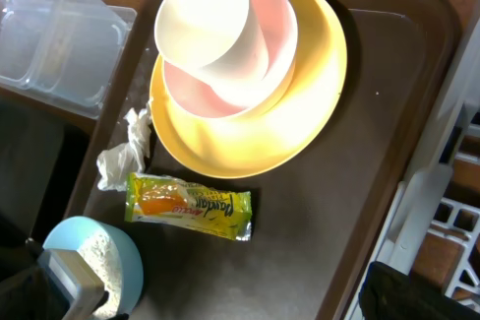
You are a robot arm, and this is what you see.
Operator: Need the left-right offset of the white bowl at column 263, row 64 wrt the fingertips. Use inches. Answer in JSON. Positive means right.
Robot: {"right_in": 1.9}
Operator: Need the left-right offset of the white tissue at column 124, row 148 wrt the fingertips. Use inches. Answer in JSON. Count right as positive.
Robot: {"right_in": -3.1}
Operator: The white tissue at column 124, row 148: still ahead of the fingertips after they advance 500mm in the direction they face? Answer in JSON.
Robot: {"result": false}
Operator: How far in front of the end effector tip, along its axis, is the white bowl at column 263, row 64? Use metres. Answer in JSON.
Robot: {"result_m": 0.187}
